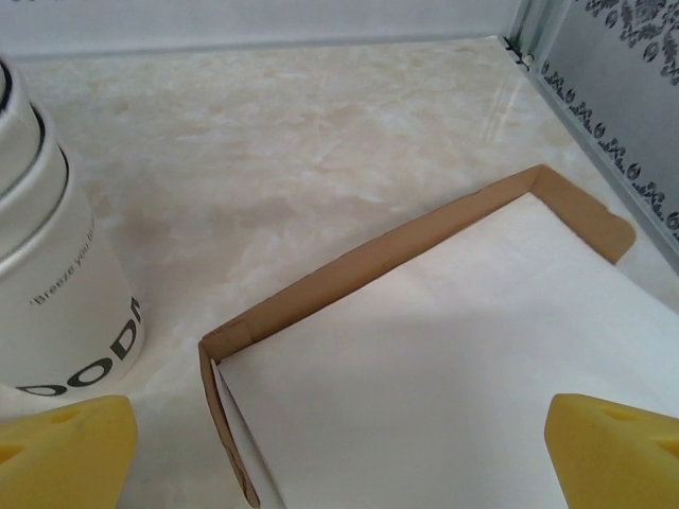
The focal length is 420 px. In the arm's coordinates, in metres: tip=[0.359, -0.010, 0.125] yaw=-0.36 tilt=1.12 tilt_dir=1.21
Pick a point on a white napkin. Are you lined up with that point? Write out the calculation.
White napkin: at (404, 398)
Spot straight below the gripper: (339, 482)
Error right in the image ~ 0.027 m
Error up in the image ~ 0.030 m
Image right, in the arm's axes = (cos(yaw), sin(yaw)) = (cos(-0.36), sin(-0.36)) = (0.936, -0.352)
Image up, in the arm's axes = (-sin(yaw), cos(yaw)) = (0.352, 0.936)
Move = error right * image right + error up * image up = 0.027 * (0.936, -0.352) + 0.030 * (0.352, 0.936) = (0.036, 0.019) m
Target = tip + move = (0.359, -0.010) + (0.036, 0.019) = (0.395, 0.009) m
Distance to move = sqrt(0.036**2 + 0.019**2) = 0.041 m
Lined up (within 0.02 m)? 0.041 >= 0.02, so no
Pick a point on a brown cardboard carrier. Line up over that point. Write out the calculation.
Brown cardboard carrier: at (607, 232)
Spot straight below the gripper: (339, 482)
Error right in the image ~ 0.142 m
Error up in the image ~ 0.116 m
Image right, in the arm's axes = (cos(yaw), sin(yaw)) = (cos(-0.36), sin(-0.36)) = (0.936, -0.352)
Image up, in the arm's axes = (-sin(yaw), cos(yaw)) = (0.352, 0.936)
Move = error right * image right + error up * image up = 0.142 * (0.936, -0.352) + 0.116 * (0.352, 0.936) = (0.174, 0.059) m
Target = tip + move = (0.359, -0.010) + (0.174, 0.059) = (0.533, 0.049) m
Distance to move = sqrt(0.174**2 + 0.059**2) = 0.184 m
Lined up already (within 0.02 m)? 0.184 >= 0.02, so no
